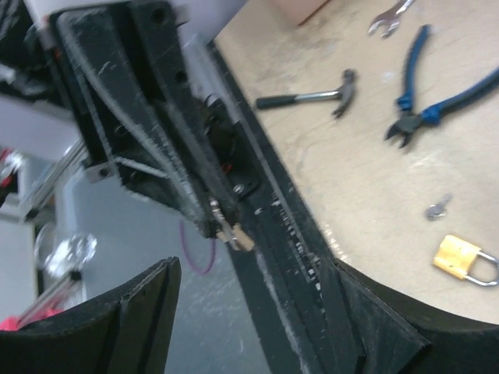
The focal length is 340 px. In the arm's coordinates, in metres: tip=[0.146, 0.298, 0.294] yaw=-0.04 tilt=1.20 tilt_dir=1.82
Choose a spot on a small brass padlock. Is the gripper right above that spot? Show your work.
Small brass padlock: pixel (458, 252)
Going straight down, the gripper lands at: (407, 276)
Offset right in the picture ≈ 0.053 m
Offset up in the picture ≈ 0.019 m
Picture right, in the arm's axes = (cos(yaw), sin(yaw)) = (cos(-0.04), sin(-0.04)) = (0.999, -0.040)
Picture up, in the arm's axes = (-sin(yaw), cos(yaw)) = (0.040, 0.999)
Move = offset right * picture right + offset up * picture up = 0.053 * (0.999, -0.040) + 0.019 * (0.040, 0.999) = (0.054, 0.017) m
New position = tip + move = (0.146, 0.298) + (0.054, 0.017) = (0.200, 0.315) m
Length of the move = sqrt(0.054^2 + 0.017^2) = 0.057 m
Lined up (within 0.02 m)? 0.057 >= 0.02, so no
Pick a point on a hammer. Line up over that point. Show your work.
Hammer: pixel (344, 93)
Going straight down, the gripper lands at: (407, 276)
Offset right in the picture ≈ -0.046 m
Offset up in the picture ≈ 0.234 m
Picture right, in the arm's axes = (cos(yaw), sin(yaw)) = (cos(-0.04), sin(-0.04)) = (0.999, -0.040)
Picture up, in the arm's axes = (-sin(yaw), cos(yaw)) = (0.040, 0.999)
Move = offset right * picture right + offset up * picture up = -0.046 * (0.999, -0.040) + 0.234 * (0.040, 0.999) = (-0.037, 0.236) m
New position = tip + move = (0.146, 0.298) + (-0.037, 0.236) = (0.109, 0.534) m
Length of the move = sqrt((-0.037)^2 + 0.236^2) = 0.239 m
Lined up before the move (within 0.02 m)? 0.239 >= 0.02, so no
